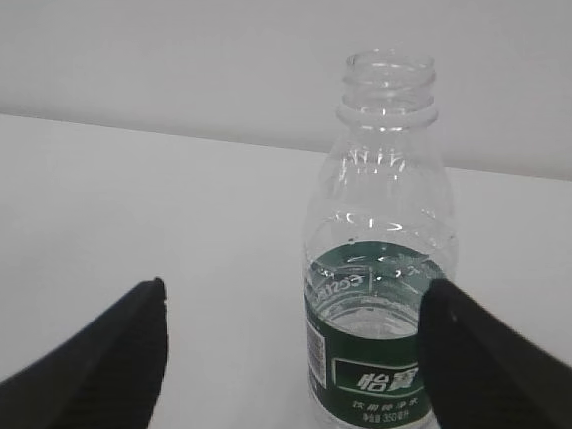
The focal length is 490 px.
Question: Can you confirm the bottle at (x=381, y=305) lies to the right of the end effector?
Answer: Yes

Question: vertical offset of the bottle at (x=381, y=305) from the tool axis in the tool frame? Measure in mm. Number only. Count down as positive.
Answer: 39

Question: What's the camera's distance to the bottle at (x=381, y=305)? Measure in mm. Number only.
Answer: 183

